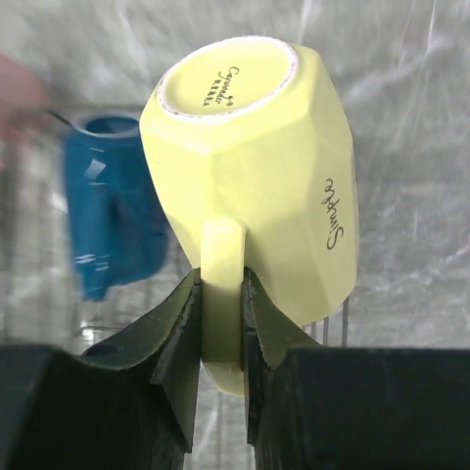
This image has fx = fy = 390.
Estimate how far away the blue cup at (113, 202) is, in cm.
27.8
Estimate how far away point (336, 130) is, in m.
0.126
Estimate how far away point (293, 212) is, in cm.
12.4
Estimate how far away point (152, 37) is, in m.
0.379
